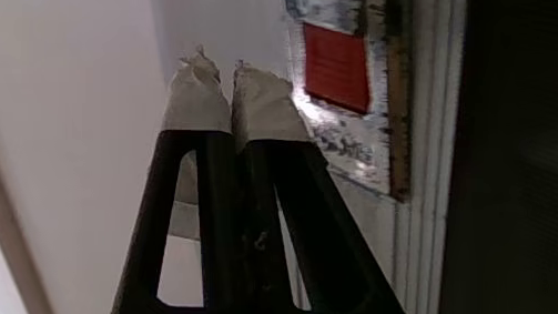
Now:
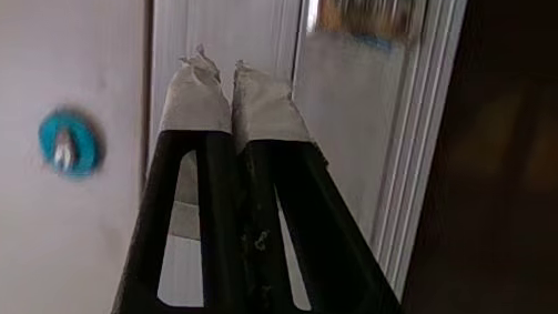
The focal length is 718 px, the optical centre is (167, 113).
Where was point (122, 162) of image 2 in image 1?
hidden
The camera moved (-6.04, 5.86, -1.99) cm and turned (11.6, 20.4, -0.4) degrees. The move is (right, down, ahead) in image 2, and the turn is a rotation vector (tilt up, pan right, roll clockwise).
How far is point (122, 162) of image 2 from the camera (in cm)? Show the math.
In image 1: hidden, so can't triangulate
Depth ≈ 48.2 cm
